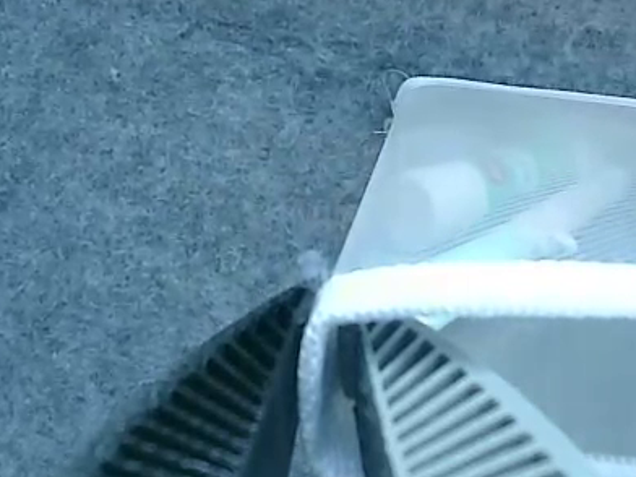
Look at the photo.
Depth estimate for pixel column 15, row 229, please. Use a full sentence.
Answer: Along the camera's viewing axis, pixel column 15, row 229 is 28.5 centimetres out.
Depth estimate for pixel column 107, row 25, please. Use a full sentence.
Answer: Along the camera's viewing axis, pixel column 107, row 25 is 28.5 centimetres out.
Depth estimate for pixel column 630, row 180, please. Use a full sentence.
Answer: Along the camera's viewing axis, pixel column 630, row 180 is 25.0 centimetres out.
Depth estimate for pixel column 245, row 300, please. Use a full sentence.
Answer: Along the camera's viewing axis, pixel column 245, row 300 is 27.9 centimetres out.
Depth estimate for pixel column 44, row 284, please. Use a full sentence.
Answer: Along the camera's viewing axis, pixel column 44, row 284 is 28.4 centimetres out.
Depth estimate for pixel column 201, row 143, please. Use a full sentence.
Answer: Along the camera's viewing axis, pixel column 201, row 143 is 28.1 centimetres out.
